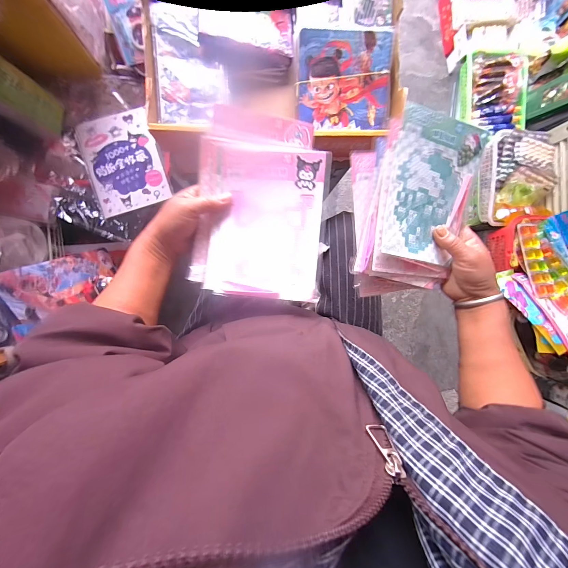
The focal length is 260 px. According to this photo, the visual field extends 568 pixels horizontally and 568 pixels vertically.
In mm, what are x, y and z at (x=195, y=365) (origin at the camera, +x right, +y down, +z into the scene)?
(-62, 57, 184)

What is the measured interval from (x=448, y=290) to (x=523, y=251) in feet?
1.871

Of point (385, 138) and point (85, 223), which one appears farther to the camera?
point (85, 223)

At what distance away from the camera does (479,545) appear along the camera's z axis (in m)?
0.116

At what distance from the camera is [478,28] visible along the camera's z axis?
78.9 centimetres

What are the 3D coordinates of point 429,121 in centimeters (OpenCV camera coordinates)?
(17.8, -19.8, 32.2)

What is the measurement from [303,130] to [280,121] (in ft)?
0.101

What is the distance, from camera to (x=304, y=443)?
0.508 ft

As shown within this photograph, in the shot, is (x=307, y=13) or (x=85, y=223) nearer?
(x=307, y=13)

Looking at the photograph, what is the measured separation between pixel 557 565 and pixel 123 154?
0.730 meters

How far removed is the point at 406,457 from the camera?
0.492 feet

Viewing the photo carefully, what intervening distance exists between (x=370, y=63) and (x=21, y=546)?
0.571 metres

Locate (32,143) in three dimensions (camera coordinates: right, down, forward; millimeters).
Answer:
(-478, -268, 503)

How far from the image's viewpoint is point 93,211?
536 millimetres

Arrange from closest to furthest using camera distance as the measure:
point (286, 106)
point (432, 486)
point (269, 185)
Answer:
point (432, 486) < point (269, 185) < point (286, 106)

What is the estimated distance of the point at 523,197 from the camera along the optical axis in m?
0.803

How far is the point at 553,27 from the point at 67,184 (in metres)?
1.447

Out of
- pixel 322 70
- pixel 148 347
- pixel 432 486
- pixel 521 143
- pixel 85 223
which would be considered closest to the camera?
pixel 432 486

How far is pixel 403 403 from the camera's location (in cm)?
17.6

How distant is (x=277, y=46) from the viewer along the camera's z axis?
16.12 inches

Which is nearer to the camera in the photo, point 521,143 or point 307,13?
point 307,13

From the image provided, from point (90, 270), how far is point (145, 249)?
0.306 m

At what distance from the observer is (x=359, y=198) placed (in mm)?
332
